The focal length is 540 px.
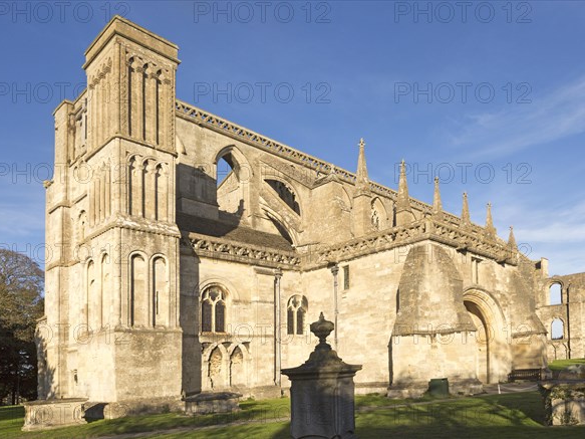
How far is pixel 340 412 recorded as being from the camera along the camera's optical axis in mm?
8649

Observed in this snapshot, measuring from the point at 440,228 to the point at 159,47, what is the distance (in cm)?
1397

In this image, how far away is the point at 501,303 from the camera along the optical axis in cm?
2526

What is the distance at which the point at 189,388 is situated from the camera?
2162 centimetres

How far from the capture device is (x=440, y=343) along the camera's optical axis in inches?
796

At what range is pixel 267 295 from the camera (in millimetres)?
25249

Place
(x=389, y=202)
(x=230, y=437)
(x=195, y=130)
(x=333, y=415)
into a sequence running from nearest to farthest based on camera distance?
(x=333, y=415)
(x=230, y=437)
(x=195, y=130)
(x=389, y=202)

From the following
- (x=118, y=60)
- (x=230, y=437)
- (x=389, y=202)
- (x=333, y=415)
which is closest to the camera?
(x=333, y=415)

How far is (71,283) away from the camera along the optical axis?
82.5 ft

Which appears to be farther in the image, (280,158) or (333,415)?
(280,158)

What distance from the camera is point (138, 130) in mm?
21557

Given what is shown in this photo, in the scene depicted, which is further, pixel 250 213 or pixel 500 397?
pixel 250 213

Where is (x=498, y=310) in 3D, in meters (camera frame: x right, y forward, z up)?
(9.39, 24.87, -4.17)

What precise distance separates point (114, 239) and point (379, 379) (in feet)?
40.1

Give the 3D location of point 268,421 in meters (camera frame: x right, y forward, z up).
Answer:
(-0.68, 15.42, -5.71)

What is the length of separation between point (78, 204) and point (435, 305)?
1668 centimetres

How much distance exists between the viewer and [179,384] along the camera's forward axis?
66.3 feet

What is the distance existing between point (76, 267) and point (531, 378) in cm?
2086

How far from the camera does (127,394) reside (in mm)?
18729

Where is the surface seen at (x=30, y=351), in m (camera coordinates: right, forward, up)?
(-19.26, 40.04, -9.67)

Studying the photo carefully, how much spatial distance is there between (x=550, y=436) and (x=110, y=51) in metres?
20.0

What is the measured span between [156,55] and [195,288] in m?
9.88
